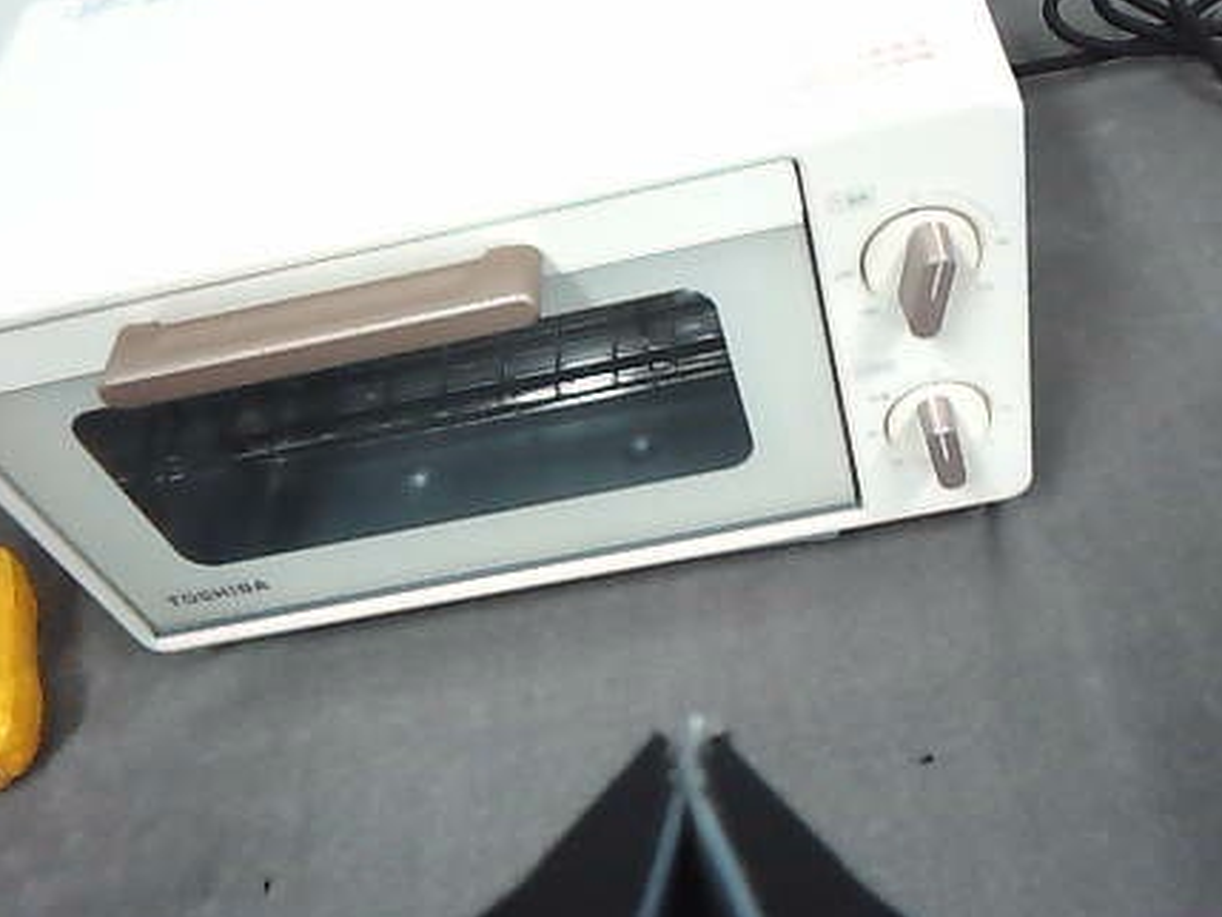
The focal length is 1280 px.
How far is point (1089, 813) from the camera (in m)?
0.431
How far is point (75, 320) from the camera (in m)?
0.389
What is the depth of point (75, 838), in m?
0.506
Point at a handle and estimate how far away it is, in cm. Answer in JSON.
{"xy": [477, 297], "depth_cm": 36.4}
